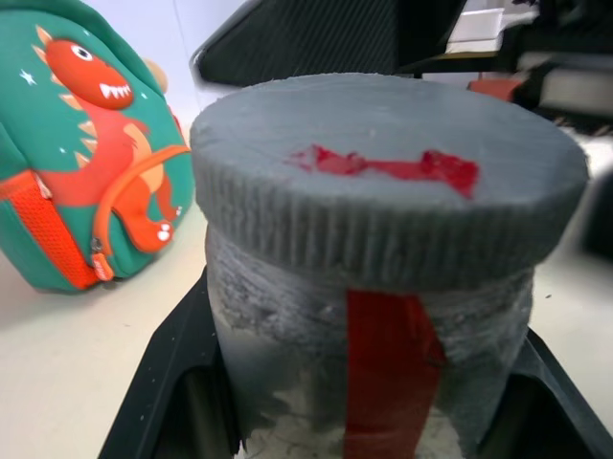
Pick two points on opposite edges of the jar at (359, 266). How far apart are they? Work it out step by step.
Actual size ≈ 4.9 cm
Edge pixels: (208, 266), (533, 266)
Size in the image = 533 - 208 = 325 px
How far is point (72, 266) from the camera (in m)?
0.306
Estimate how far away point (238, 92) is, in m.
0.069
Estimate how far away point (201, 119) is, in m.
0.060
